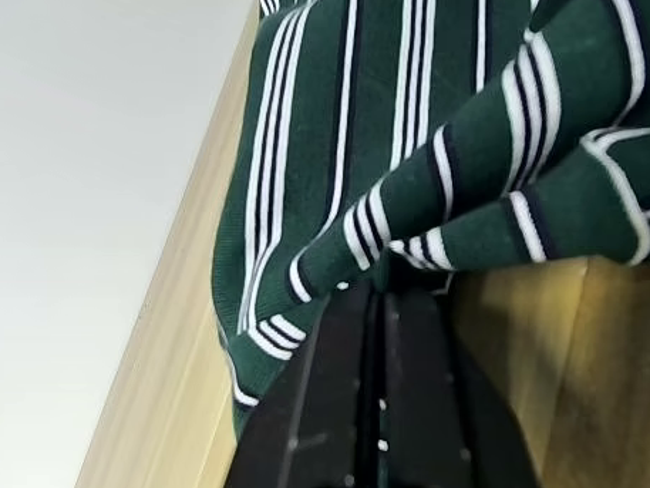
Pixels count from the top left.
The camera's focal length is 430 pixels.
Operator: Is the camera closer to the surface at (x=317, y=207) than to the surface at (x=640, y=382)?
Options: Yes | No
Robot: No
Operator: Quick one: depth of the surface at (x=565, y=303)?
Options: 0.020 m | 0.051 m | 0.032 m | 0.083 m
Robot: 0.083 m
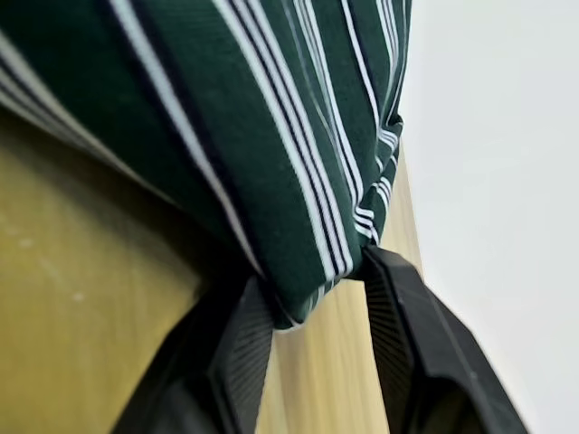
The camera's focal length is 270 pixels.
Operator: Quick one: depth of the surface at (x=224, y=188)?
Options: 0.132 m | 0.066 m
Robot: 0.066 m
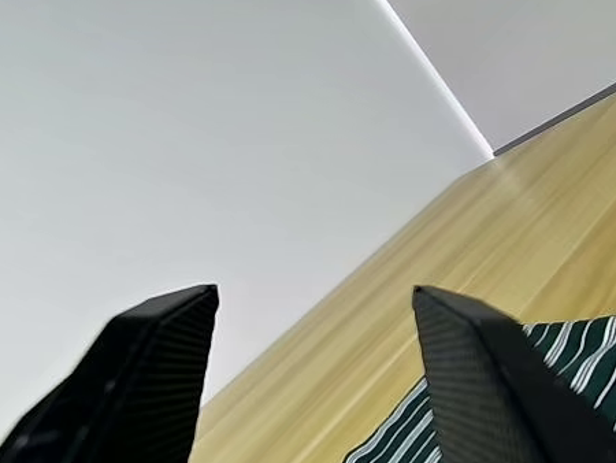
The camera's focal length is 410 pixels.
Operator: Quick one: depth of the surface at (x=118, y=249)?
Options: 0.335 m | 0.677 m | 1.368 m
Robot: 0.677 m
